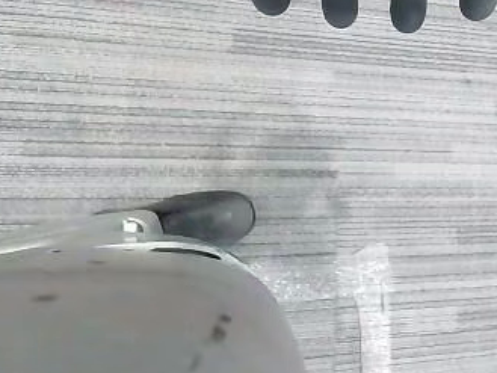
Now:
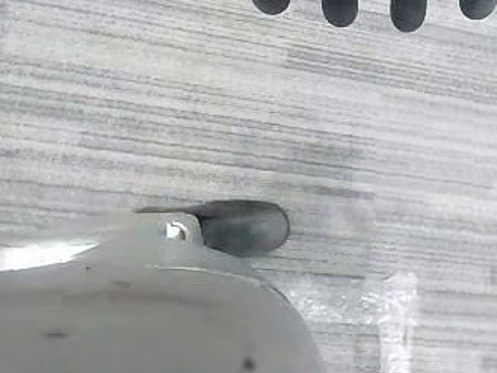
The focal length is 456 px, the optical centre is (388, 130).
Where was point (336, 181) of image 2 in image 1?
[297, 163]
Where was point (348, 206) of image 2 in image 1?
[312, 186]
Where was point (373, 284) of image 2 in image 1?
[346, 258]
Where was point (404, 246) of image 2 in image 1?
[371, 218]
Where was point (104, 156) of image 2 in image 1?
[52, 162]
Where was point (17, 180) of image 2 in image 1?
out of view
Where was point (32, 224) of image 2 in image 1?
out of view
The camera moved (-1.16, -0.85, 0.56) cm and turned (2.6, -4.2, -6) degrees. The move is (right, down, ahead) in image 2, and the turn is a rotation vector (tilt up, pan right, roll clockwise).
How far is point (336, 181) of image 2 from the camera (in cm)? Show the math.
Same point in image 1: (297, 163)
Lens distortion: small
Without the rotation = (297, 163) rotated by (-2.6, 4.2, 6) degrees = (327, 175)
Parallax in x = 327 - 336 = -9 px, too small to triangulate
Depth ~ 59.1 cm
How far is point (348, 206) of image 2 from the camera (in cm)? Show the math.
Same point in image 1: (312, 186)
Lens distortion: small
Without the rotation = (312, 186) rotated by (-2.6, 4.2, 6) degrees = (339, 200)
Parallax in x = 339 - 348 = -9 px, too small to triangulate
Depth ~ 59.2 cm
